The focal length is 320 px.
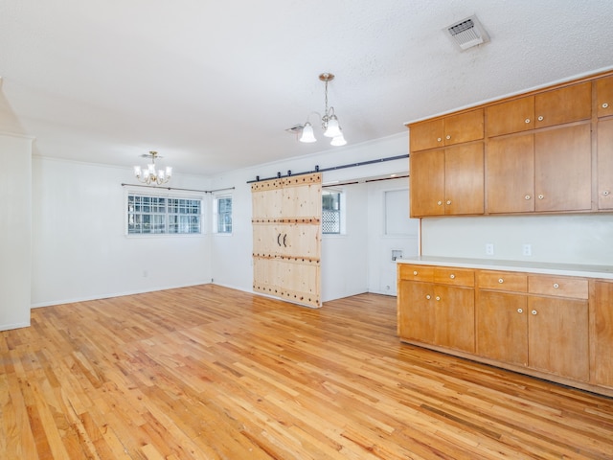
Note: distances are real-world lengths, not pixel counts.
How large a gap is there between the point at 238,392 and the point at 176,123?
3.04 meters

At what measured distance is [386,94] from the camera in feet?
9.84

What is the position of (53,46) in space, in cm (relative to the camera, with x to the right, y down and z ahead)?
(-175, -127, 219)

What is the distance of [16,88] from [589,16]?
4395 millimetres

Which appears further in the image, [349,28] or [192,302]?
[192,302]

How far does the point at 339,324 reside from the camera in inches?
171

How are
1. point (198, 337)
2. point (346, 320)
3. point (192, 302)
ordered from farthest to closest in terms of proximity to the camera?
point (192, 302)
point (346, 320)
point (198, 337)

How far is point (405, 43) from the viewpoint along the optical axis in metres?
2.17

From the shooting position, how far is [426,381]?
8.93ft

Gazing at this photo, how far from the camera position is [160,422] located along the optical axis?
7.09 feet

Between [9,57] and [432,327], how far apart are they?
14.2 ft

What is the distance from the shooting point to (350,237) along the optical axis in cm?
607

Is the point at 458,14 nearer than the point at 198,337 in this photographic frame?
Yes

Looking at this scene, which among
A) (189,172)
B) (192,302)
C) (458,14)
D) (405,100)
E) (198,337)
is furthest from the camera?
(189,172)

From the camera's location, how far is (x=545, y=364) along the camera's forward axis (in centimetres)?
270

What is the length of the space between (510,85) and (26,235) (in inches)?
238

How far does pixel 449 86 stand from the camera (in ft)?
9.43

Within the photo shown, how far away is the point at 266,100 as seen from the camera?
312 centimetres

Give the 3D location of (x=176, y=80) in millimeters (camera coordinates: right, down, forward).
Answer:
(-1105, -1276, 2699)

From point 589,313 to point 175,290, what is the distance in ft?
21.5

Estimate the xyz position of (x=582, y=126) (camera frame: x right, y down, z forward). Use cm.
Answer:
(234, -88, 268)

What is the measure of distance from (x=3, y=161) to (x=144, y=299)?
296 centimetres

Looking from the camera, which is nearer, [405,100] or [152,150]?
[405,100]
